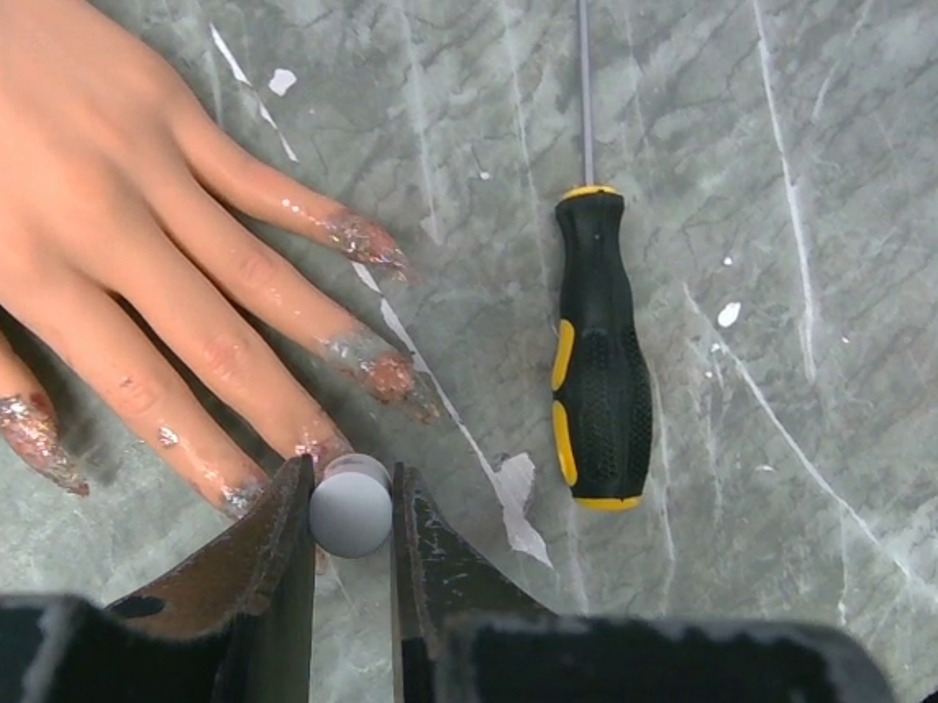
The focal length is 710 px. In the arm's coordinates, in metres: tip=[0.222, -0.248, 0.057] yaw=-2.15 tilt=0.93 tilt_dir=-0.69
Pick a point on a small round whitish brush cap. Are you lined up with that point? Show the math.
Small round whitish brush cap: pixel (350, 503)
Spot straight below the gripper: (361, 477)
Gap right in the image: about -0.004 m
Gap up in the image: about -0.003 m
Image right, in the arm's axes = (cos(yaw), sin(yaw)) = (cos(-2.15), sin(-2.15)) = (-0.547, -0.837)
Image up, in the arm's axes = (-sin(yaw), cos(yaw)) = (0.837, -0.547)
Move = gap right * image right + gap up * image up = -0.004 * (-0.547, -0.837) + (-0.003) * (0.837, -0.547) = (0.000, 0.005) m
Goal = tip + move = (0.222, -0.248) + (0.000, 0.005) = (0.222, -0.243) m
Length of the move = sqrt(0.000^2 + 0.005^2) = 0.005 m
Lined up (within 0.02 m)? 0.005 < 0.02, so yes
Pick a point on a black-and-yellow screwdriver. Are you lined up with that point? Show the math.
Black-and-yellow screwdriver: pixel (602, 407)
Spot straight below the gripper: (361, 477)
Gap right in the image: about 0.063 m
Gap up in the image: about 0.016 m
Image right, in the arm's axes = (cos(yaw), sin(yaw)) = (cos(-2.15), sin(-2.15)) = (-0.547, -0.837)
Image up, in the arm's axes = (-sin(yaw), cos(yaw)) = (0.837, -0.547)
Move = gap right * image right + gap up * image up = 0.063 * (-0.547, -0.837) + 0.016 * (0.837, -0.547) = (-0.021, -0.061) m
Goal = tip + move = (0.222, -0.248) + (-0.021, -0.061) = (0.201, -0.309) m
Length of the move = sqrt((-0.021)^2 + (-0.061)^2) = 0.065 m
Lined up (within 0.02 m)? 0.065 >= 0.02, so no
